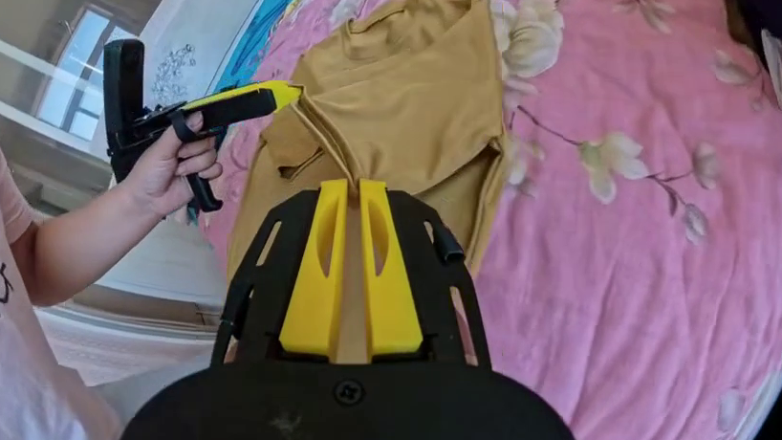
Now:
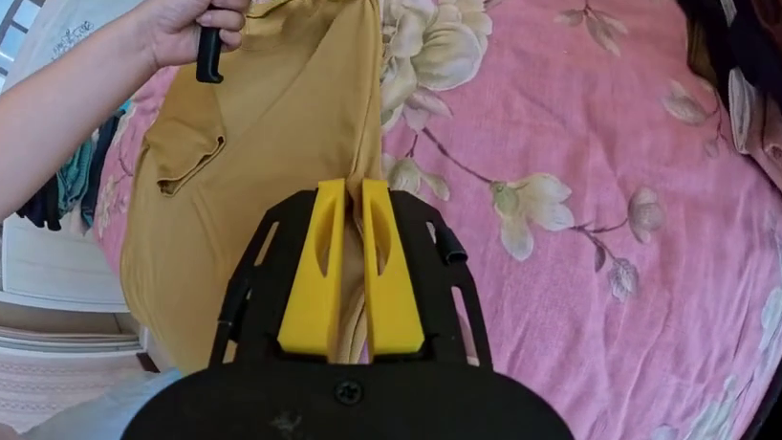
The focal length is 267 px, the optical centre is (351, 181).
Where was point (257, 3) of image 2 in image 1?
[359, 21]
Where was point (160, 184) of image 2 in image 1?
[280, 170]
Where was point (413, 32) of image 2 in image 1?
[501, 32]
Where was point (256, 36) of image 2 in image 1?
[362, 47]
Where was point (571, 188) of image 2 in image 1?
[642, 145]
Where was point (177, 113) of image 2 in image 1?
[293, 114]
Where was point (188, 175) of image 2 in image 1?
[307, 162]
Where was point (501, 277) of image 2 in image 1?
[591, 220]
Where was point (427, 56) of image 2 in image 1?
[514, 51]
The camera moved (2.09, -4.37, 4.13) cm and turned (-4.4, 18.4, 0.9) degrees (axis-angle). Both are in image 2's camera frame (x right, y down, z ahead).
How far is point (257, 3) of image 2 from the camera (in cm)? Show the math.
Same point in image 1: (359, 21)
Lens distortion: too large to triangulate
Depth by eye ≈ 35.2 cm
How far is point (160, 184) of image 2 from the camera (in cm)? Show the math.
Same point in image 1: (280, 170)
Lens distortion: too large to triangulate
Depth by eye ≈ 30.5 cm
